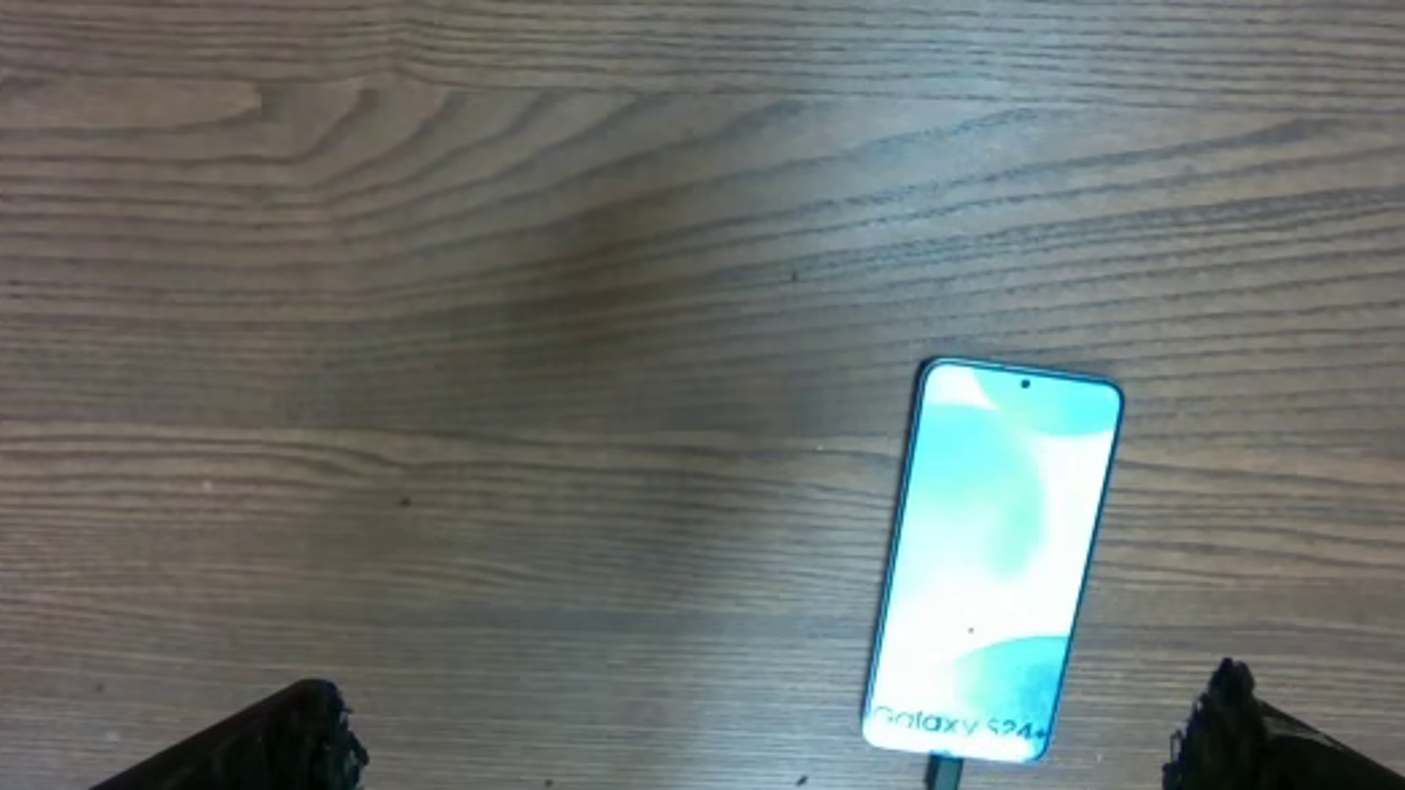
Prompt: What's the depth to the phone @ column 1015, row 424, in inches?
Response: 12.6 in.

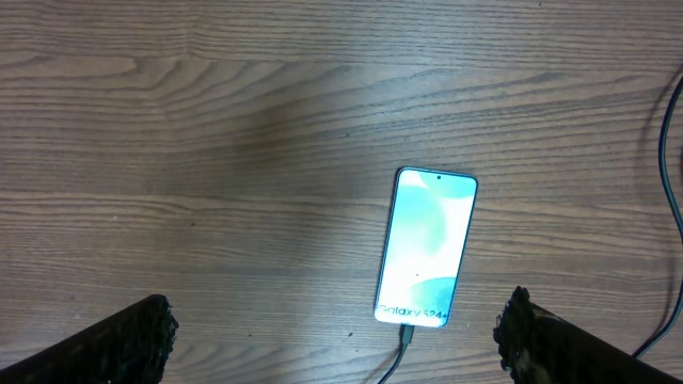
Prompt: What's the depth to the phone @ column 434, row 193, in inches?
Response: 12.6 in.

